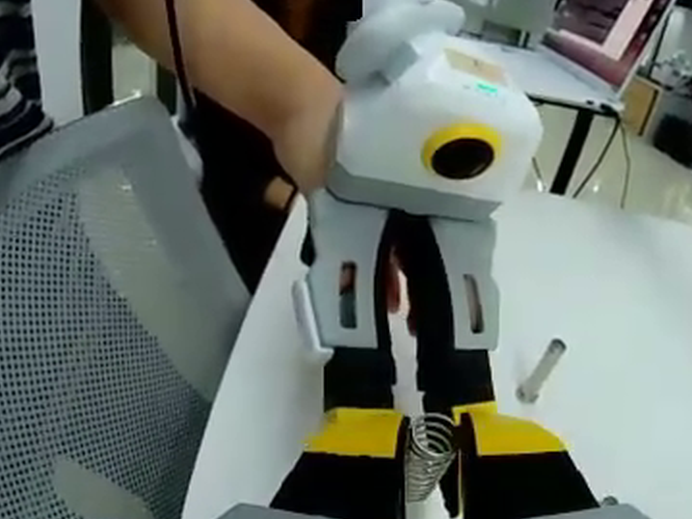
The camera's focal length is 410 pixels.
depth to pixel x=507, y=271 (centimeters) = 38.6
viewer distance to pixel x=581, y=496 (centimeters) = 5.9
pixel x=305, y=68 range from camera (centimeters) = 19.5
